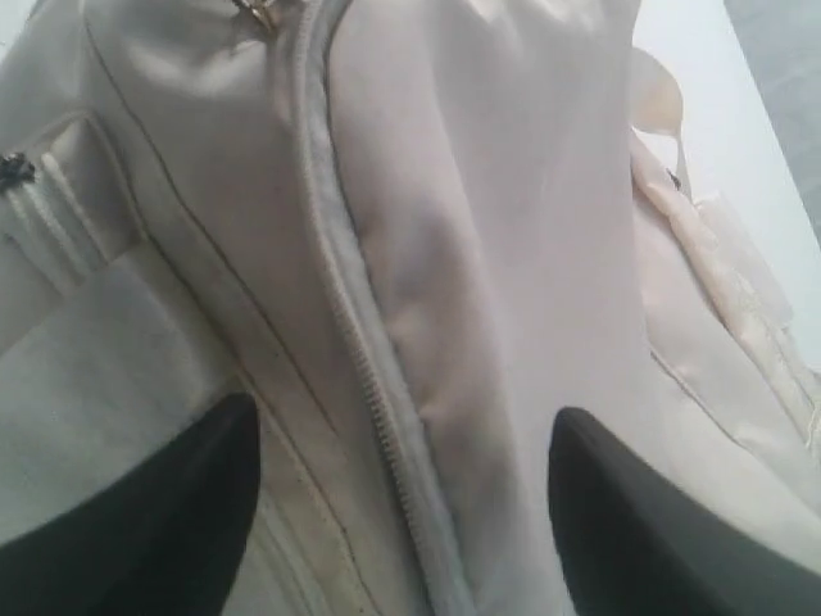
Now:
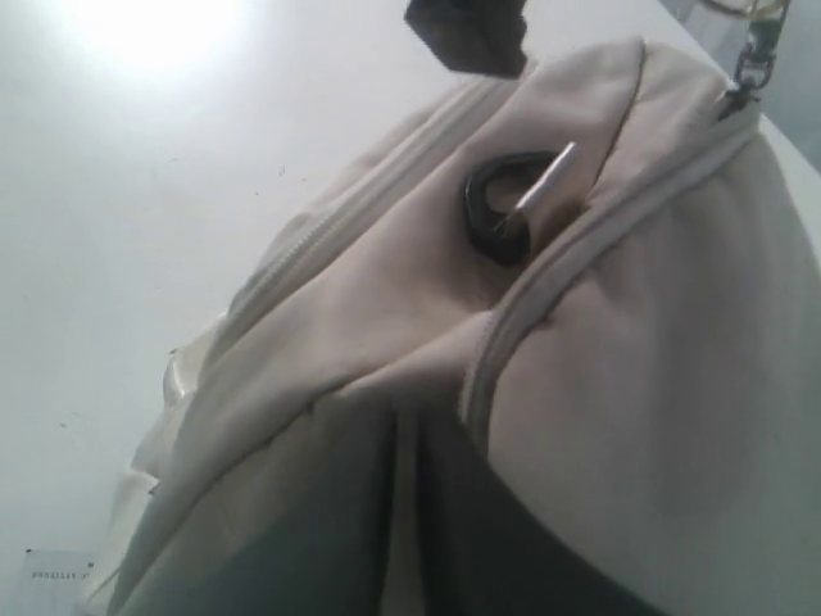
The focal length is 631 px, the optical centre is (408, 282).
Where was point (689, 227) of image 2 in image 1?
out of view
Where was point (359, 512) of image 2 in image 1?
on the gripper
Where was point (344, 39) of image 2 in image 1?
out of view
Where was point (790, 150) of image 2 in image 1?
[749, 78]
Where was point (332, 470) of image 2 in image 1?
on the gripper
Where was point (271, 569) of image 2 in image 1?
on the gripper
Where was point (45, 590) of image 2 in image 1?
out of view
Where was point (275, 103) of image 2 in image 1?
out of view
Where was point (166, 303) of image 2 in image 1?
out of view
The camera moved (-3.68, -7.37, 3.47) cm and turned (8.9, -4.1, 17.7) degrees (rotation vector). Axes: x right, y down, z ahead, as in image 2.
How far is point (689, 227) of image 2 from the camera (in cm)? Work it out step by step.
Same point in image 1: out of view, so can't triangulate
Depth by eye ≈ 14.9 cm
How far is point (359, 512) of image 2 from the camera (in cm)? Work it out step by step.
Same point in image 1: it moves with the camera, so can't triangulate
Depth by eye ≈ 7.8 cm
